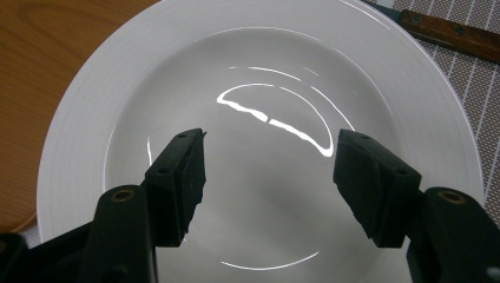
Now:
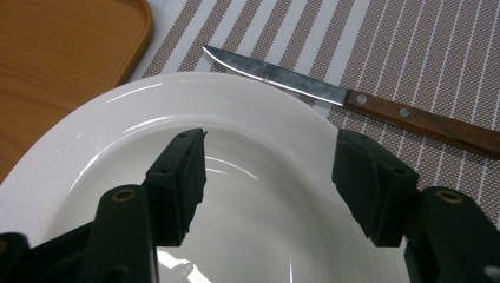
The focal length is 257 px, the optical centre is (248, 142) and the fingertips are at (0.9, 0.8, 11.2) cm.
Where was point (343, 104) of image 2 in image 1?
[398, 22]
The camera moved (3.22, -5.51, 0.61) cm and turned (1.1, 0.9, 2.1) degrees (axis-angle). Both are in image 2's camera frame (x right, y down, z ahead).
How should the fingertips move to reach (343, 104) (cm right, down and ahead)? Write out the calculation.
Match in image 1: (398, 22)
Lens distortion: small
Without the rotation = (398, 22) rotated by (-1.1, -0.9, -2.1) degrees = (387, 24)
Shift in y = 24 - 104 = -80 px
Pixels from centre = 24 - 142 = -118 px
Depth = (focal length * move down - pixels from centre * move ahead) / shift = (257 * (-5.51) - (-118) * 0.61) / (-80) = (-1416.07 - (-71.98)) / (-80) = -1344.09 / (-80) = 16.8 cm
Right of the camera = (x - centre x) * depth / focal length = (343 - 248) * 16.8 / 257 = 6.2 cm
Down from the camera = (y - centre y) * depth / focal length = (104 - 142) * 16.8 / 257 = -2.5 cm
Offset = (right, down, depth) - fingertips = (6.2, -2.5, 16.8) - (0.9, 0.8, 11.2) = (5.3, -3.3, 5.6) cm
Is that point where the fingertips would close? no
